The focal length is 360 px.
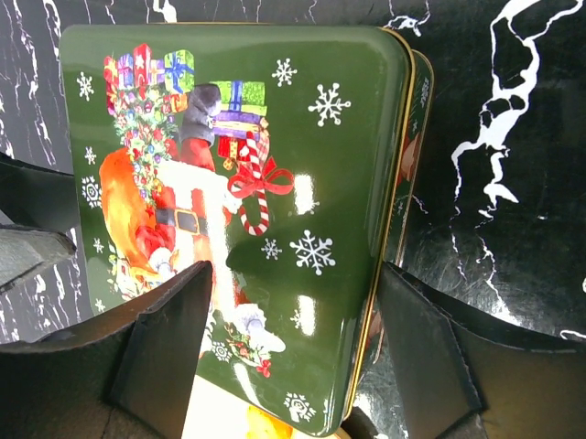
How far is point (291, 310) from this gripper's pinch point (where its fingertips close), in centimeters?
1.7

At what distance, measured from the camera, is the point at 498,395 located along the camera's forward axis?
0.199 ft

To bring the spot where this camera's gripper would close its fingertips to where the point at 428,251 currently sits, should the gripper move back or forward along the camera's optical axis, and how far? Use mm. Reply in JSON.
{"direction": "forward", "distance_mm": 25}

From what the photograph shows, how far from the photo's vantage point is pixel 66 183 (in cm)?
24.9

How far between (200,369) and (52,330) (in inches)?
15.11

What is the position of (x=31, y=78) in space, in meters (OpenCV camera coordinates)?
(-0.244, -0.134, 0.326)

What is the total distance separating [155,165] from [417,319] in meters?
0.12

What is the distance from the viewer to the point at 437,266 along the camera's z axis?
6.85 inches

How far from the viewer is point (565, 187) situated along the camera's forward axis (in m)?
0.14

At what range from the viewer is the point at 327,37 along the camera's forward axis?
0.11 metres

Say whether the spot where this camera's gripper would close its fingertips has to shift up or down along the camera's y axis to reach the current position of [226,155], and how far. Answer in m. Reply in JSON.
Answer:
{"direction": "up", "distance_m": 0.046}

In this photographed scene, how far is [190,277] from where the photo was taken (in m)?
0.12

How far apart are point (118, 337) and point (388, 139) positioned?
0.294ft

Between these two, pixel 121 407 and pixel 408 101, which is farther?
pixel 408 101

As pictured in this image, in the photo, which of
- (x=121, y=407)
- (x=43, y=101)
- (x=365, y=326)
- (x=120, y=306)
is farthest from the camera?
(x=43, y=101)

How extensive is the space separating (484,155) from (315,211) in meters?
0.08

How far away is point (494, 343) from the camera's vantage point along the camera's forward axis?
2.57 inches

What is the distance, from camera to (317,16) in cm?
17.4

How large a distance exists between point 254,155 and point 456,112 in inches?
3.54

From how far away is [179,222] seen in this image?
16.1 cm

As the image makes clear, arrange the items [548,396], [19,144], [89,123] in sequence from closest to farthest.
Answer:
[548,396] → [89,123] → [19,144]

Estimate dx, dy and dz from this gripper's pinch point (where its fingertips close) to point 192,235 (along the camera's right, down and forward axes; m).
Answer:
(-0.044, -0.014, 0.009)

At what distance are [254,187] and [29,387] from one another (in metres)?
0.10

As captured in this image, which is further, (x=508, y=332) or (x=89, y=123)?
(x=89, y=123)

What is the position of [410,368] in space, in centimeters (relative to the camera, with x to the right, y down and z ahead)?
(3.4, 4.3, 10.6)

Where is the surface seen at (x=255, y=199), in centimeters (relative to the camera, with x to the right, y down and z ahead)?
(-1.5, -0.9, 13.6)

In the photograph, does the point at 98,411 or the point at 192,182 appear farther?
the point at 192,182
